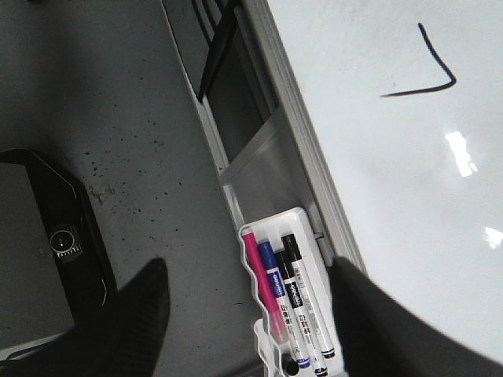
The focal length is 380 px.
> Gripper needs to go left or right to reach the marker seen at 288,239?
Compared with the jaws, the marker seen at 288,239 is off to the right.
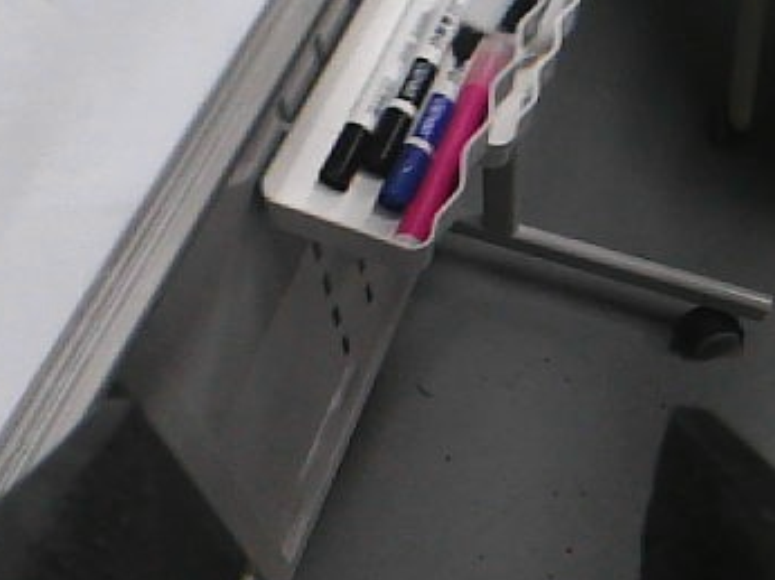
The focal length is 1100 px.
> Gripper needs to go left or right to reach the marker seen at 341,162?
Compared with the jaws, the marker seen at 341,162 is off to the left.
